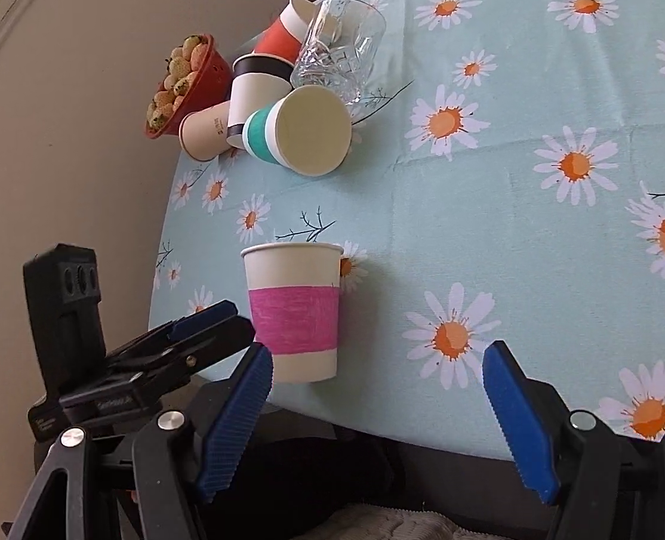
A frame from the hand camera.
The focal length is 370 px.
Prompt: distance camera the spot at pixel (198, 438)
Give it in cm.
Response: 7.6 centimeters

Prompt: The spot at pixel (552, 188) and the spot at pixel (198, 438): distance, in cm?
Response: 22.1 centimeters

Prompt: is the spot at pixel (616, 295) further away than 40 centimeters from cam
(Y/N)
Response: N

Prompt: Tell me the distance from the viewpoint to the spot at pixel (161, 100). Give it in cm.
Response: 47.5 centimeters

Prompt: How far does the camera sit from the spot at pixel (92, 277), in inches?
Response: 9.4 inches

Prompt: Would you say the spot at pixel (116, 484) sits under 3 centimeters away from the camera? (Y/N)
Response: N

